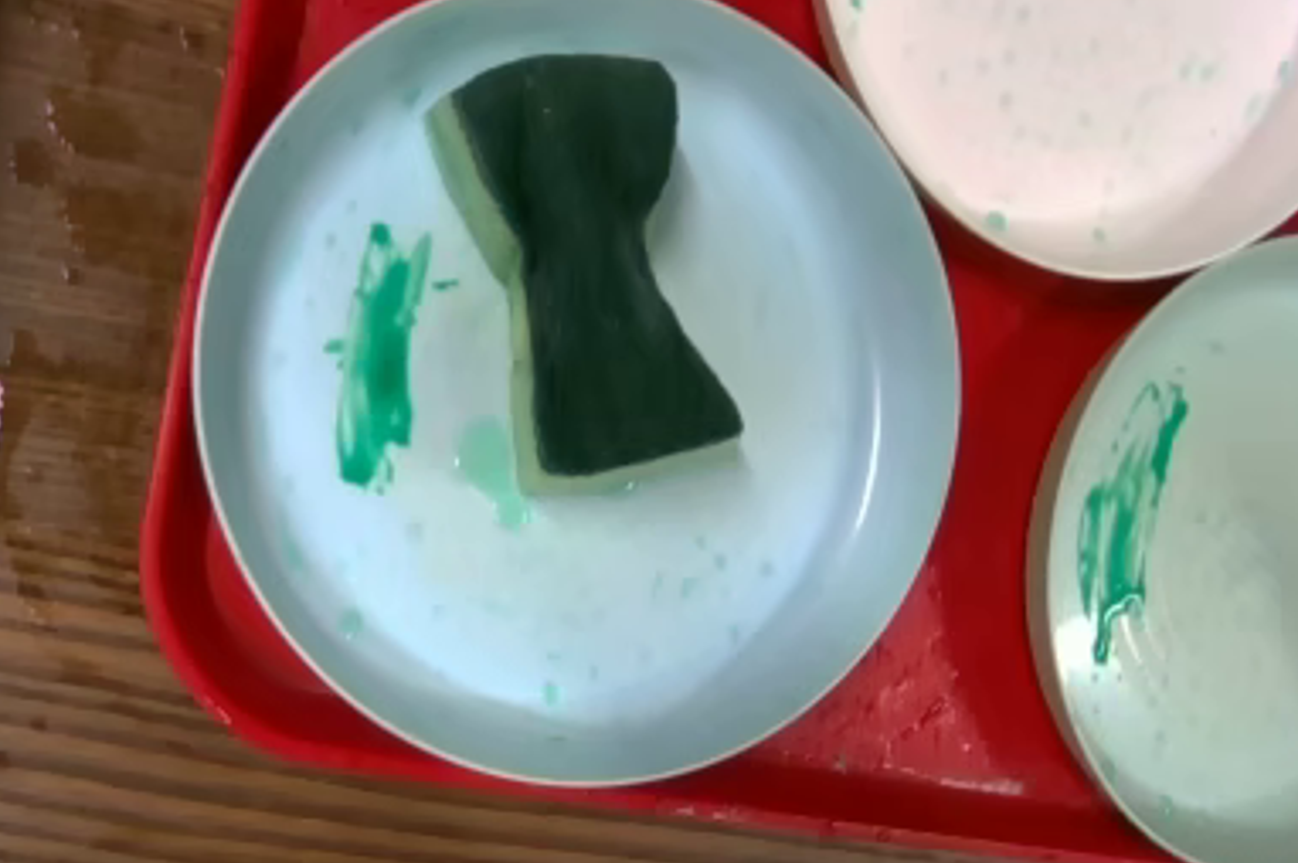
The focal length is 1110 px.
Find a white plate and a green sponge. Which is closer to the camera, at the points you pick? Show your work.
White plate: at (582, 643), depth: about 27.4 cm
Green sponge: at (555, 134), depth: about 22.9 cm
Depths: 22.9 < 27.4
Answer: green sponge
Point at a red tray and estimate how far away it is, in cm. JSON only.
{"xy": [922, 759], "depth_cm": 30.7}
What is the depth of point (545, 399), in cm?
23.8
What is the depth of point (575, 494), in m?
0.269
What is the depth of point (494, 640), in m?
0.268
